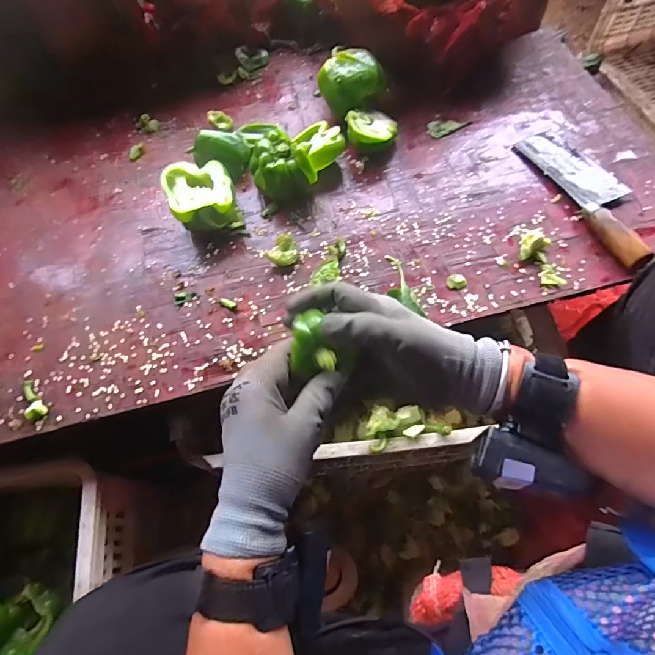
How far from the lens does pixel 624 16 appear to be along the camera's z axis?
1140 mm

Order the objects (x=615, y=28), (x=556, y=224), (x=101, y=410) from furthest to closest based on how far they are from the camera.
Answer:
(x=615, y=28) → (x=556, y=224) → (x=101, y=410)

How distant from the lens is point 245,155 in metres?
0.595

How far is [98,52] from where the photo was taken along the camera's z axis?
650 mm

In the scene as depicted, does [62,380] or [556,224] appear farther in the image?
[556,224]

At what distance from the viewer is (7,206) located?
1.967ft

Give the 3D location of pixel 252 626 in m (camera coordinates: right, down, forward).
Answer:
(-0.045, 0.178, 0.254)

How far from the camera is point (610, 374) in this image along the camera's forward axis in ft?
0.941

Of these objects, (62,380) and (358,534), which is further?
(358,534)

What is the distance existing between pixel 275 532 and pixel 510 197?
511 millimetres

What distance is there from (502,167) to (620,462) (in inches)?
17.75

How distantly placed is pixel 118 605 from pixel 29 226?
1.665ft

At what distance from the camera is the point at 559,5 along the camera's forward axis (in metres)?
1.359

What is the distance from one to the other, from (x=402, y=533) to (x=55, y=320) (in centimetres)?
59.5

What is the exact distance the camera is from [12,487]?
53.2 cm

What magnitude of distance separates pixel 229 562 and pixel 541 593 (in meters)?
0.203

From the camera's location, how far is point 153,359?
495mm

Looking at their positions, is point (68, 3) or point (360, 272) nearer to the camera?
point (360, 272)

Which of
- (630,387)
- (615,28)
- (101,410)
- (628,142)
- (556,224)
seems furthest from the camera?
(615,28)

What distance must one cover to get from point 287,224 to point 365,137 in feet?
0.522

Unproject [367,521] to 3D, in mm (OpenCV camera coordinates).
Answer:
(66, 319, 700)

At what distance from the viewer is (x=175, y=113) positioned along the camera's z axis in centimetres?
69.4

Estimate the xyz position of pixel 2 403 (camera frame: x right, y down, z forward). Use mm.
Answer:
(-363, 85, 476)
